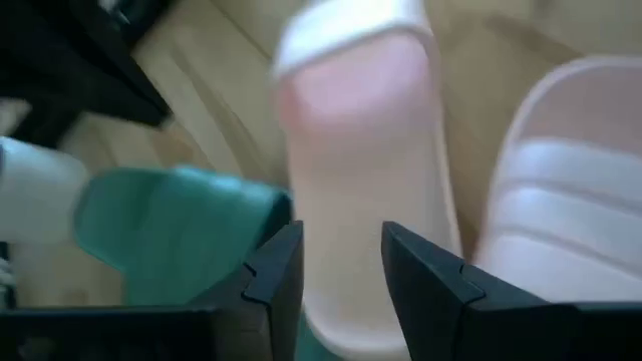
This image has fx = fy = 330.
- Between the pink slide seen at <356, 130> and the spot at pixel <231, 290>, what's closest to the camera?
- The spot at pixel <231, 290>
- Give me the depth of the spot at pixel <492, 294>.
- About 6.0 cm
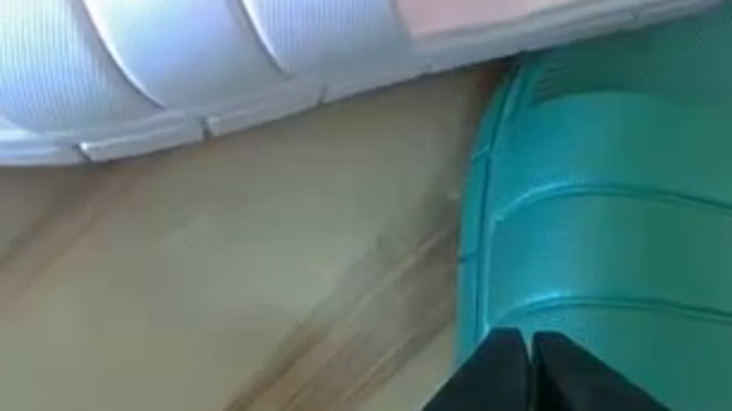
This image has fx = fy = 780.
- Between the green slide seen at <692, 244> and the spot at pixel <116, 8>, what's closest to the camera?
- The spot at pixel <116, 8>
- Give me the depth of the spot at pixel <709, 297>.
- About 15.2 cm
